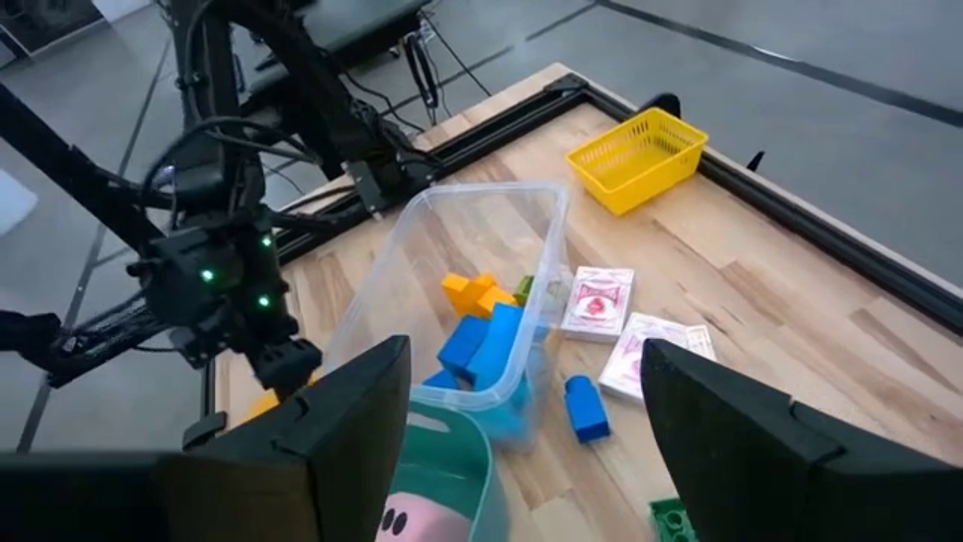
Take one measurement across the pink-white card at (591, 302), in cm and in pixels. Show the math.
Actual size ≈ 6.3 cm
Endpoints: (569, 299), (626, 307)
Size in pixels = √((626 - 569)² + (307 - 299)²) = 58 px
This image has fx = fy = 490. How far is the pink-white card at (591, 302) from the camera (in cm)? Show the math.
Distance from the camera = focal length × actual size / size in pixels = 490 × 6.3 / 58 = 53.2 cm
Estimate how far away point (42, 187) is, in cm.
396.8
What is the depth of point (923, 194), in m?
1.513
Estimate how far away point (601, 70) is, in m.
2.625
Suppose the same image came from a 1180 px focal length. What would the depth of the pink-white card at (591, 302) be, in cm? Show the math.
Distance from the camera = focal length × actual size / size in pixels = 1180 × 6.3 / 58 = 128.2 cm
